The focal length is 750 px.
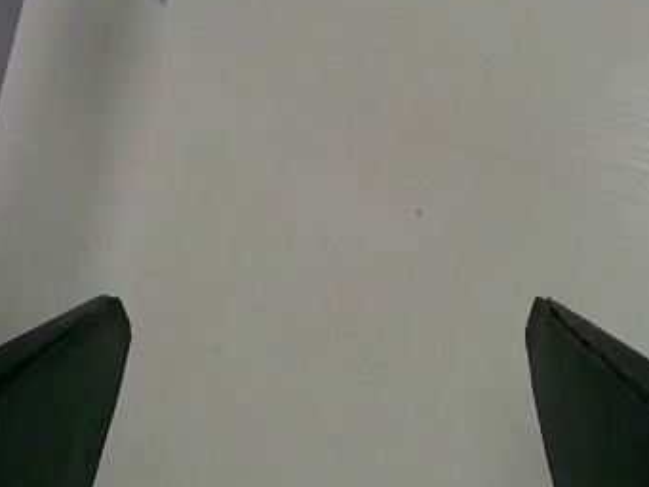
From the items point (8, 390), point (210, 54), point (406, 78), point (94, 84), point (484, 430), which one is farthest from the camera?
point (94, 84)

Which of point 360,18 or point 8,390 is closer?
point 8,390

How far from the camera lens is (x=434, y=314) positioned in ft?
1.294

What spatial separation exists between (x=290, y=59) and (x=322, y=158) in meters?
0.078

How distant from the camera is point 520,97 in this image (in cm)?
37.1

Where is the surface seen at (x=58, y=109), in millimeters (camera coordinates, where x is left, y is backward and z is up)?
(252, -715, 127)

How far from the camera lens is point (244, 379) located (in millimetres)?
493

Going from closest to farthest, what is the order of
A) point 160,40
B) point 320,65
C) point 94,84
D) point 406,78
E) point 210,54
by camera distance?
1. point 406,78
2. point 320,65
3. point 210,54
4. point 160,40
5. point 94,84

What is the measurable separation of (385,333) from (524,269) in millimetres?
92

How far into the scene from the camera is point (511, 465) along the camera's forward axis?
355mm

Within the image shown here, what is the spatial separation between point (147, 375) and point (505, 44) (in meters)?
0.358

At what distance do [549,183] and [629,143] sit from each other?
0.138ft

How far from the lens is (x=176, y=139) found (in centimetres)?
57.3

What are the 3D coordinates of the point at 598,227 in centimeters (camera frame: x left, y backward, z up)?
(-12.6, -33.6, 0.7)

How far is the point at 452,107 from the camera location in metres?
0.399

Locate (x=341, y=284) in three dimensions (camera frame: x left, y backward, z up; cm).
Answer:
(-1.1, -44.2, -2.4)

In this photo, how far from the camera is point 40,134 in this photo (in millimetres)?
732

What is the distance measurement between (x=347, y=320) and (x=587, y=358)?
327 mm

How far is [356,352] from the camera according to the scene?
1.407ft

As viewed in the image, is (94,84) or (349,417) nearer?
(349,417)

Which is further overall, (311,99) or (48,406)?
(311,99)

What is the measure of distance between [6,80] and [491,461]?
670mm

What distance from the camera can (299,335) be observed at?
0.462 m
